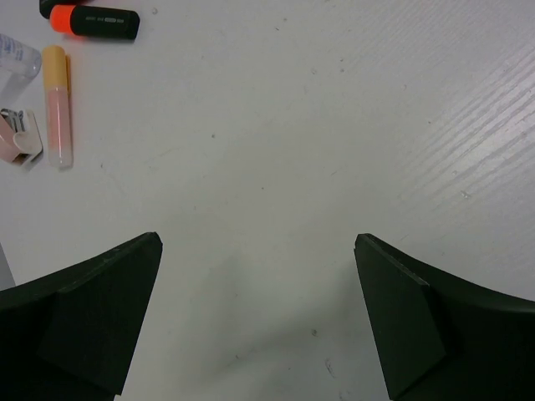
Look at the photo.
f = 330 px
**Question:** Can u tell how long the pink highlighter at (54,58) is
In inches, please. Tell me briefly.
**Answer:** Around 5 inches, longest side.

